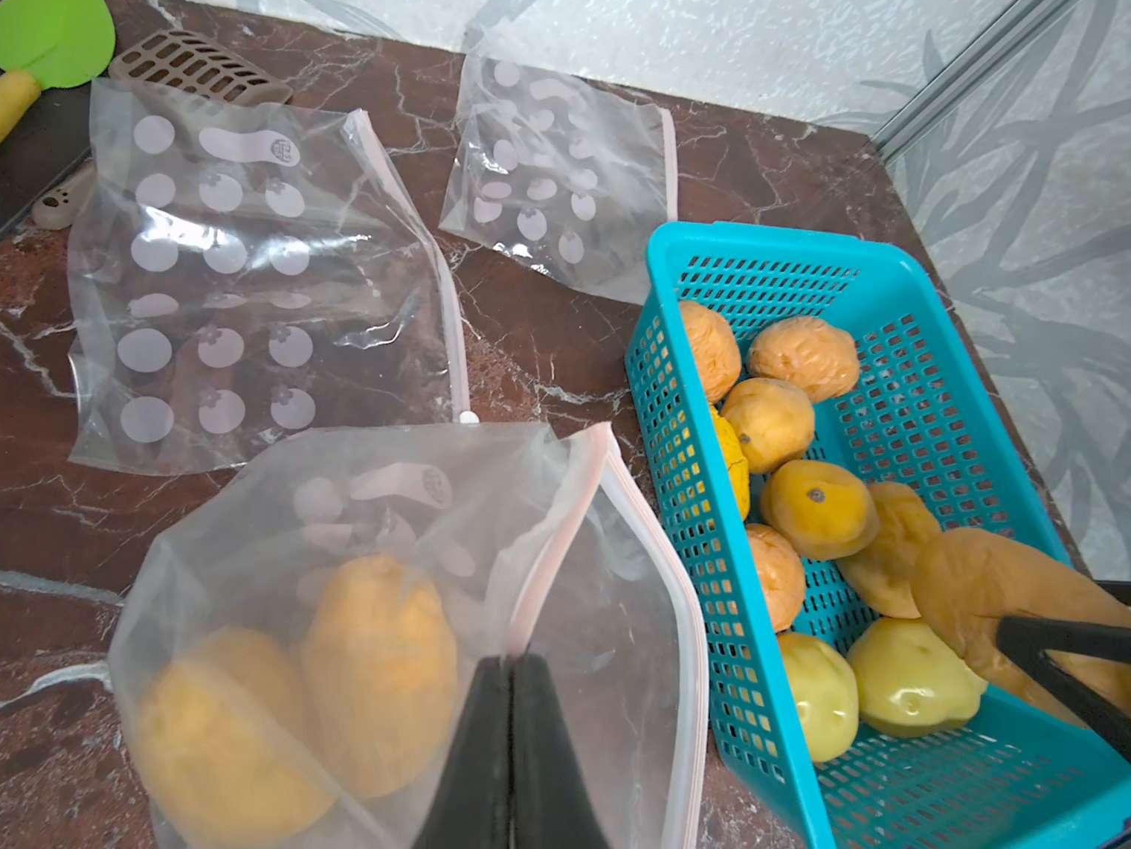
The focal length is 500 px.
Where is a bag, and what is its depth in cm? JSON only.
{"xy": [265, 295], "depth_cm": 32.7}
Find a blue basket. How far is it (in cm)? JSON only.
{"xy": [1019, 779], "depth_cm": 28.3}
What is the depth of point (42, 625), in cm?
24.2
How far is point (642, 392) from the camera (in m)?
0.38
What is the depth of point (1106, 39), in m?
0.52
